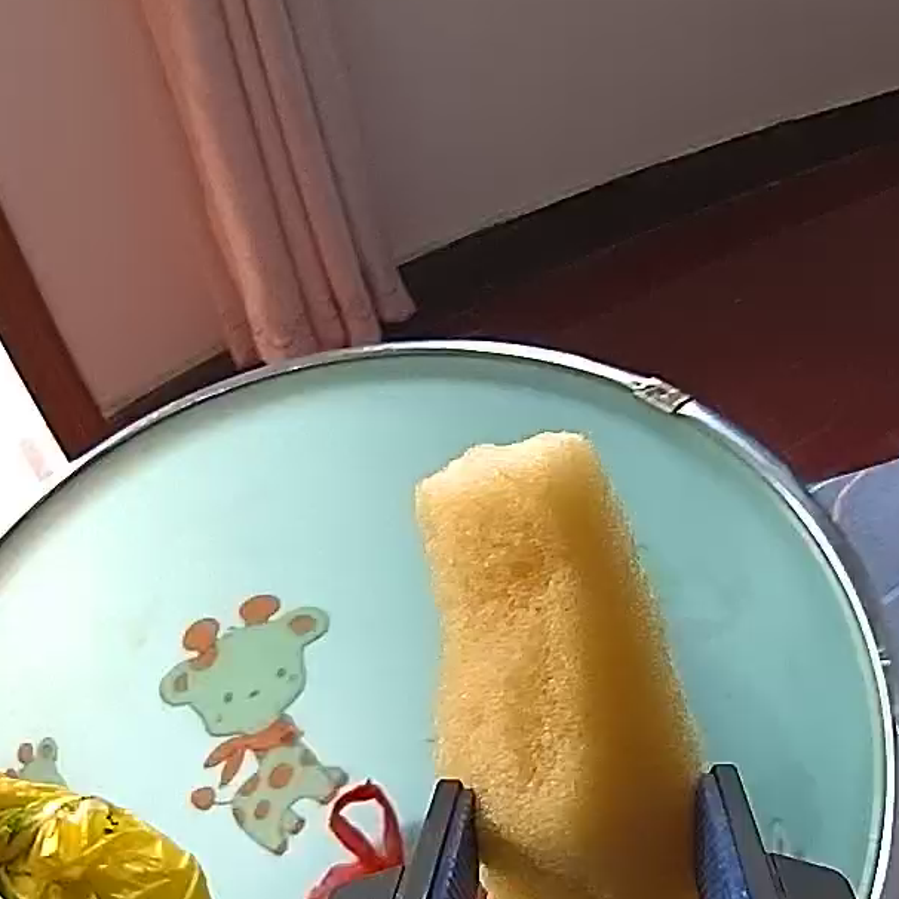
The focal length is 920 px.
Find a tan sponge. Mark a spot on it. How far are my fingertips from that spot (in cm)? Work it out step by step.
Where the fingertips would meet: at (585, 823), depth ≈ 12.9 cm
Tan sponge: at (552, 696), depth ≈ 11.5 cm
Forward = object depth − fingertip depth = 11.5 − 12.9 = -1.4 cm
Right of the fingertips ≈ -0.4 cm
Down from the fingertips ≈ -2.1 cm
Distance = √(forward² + right² + down²) = √((-1.4)² + (-0.4)² + (-2.1)²) = 2.6 cm
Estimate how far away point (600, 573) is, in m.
0.117
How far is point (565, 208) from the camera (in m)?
1.251
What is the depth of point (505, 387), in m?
0.230
